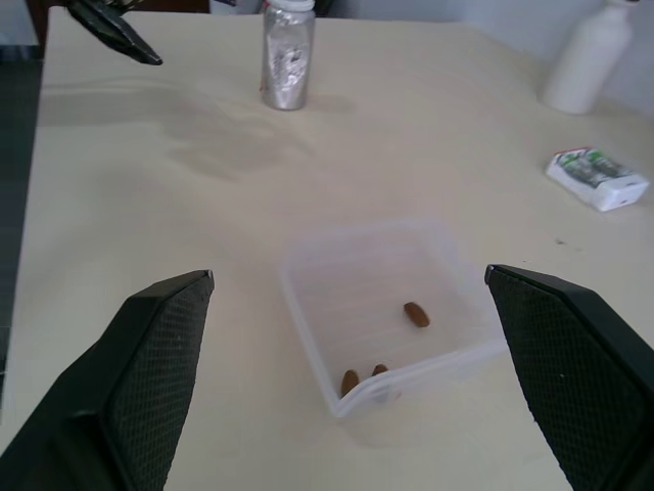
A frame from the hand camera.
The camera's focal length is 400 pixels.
camera to the spot at pixel x=607, y=35 distance pls
Use mm. Tell me briefly. I'd estimate 544 millimetres.
camera to the spot at pixel x=207, y=114 distance pls
Use mm. Tell me briefly. I'd estimate 448 millimetres.
camera to the spot at pixel x=192, y=258 distance pls
Use mm. Tell me briefly. I'd estimate 290 millimetres.
camera to the spot at pixel x=186, y=383 distance pls
Use mm. Tell me briefly. I'd estimate 82 millimetres.
camera to the jar seen at x=286, y=56 distance pls
Use mm. Tell me briefly. I'd estimate 434 millimetres.
camera to the spot at pixel x=111, y=24 distance pls
Use mm. Tell me briefly. I'd estimate 305 millimetres.
